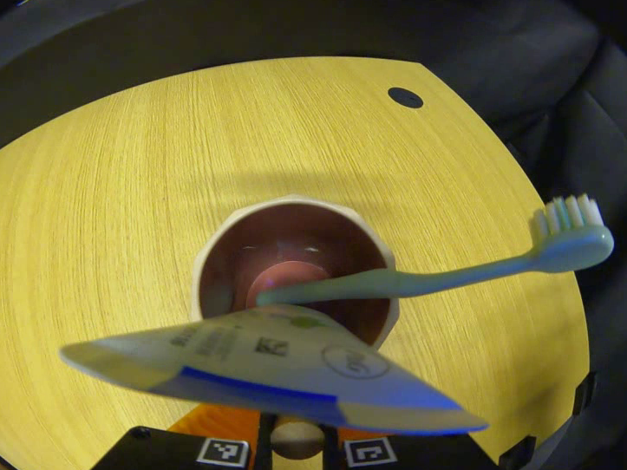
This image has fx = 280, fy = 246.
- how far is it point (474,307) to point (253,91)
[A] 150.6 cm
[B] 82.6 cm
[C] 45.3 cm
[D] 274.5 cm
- C
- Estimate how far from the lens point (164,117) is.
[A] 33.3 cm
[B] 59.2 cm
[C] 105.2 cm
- A
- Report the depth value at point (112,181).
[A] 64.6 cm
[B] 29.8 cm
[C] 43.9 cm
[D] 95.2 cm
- B
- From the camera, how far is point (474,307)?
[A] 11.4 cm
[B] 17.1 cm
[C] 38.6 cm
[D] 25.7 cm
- D
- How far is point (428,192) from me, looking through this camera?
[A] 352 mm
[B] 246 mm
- A
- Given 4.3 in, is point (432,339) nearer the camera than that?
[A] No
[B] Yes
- A
